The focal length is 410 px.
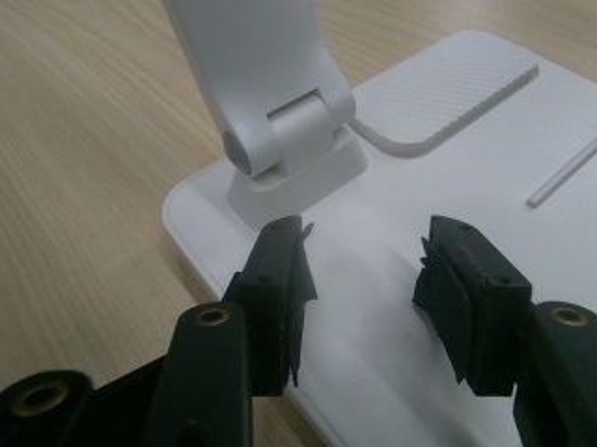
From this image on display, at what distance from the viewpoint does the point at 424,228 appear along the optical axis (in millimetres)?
121

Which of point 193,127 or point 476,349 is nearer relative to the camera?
point 476,349

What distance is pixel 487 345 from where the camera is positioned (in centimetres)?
6.7

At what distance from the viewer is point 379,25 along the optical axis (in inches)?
9.19

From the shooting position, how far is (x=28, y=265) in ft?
0.479

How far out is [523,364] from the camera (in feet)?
0.214

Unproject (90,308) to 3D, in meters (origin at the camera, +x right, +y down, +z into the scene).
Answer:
(-0.065, 0.027, 0.133)

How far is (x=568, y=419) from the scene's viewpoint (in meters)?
0.049

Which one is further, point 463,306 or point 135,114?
point 135,114

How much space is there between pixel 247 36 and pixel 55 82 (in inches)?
6.58

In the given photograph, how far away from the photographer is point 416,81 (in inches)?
6.22

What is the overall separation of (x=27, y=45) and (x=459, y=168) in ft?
0.839

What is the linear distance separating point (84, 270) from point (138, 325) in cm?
3.1

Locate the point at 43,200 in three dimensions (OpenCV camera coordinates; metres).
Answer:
(-0.099, -0.009, 0.165)

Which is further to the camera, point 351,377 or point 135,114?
point 135,114

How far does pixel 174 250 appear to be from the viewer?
0.471ft

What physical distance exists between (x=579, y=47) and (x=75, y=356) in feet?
0.874
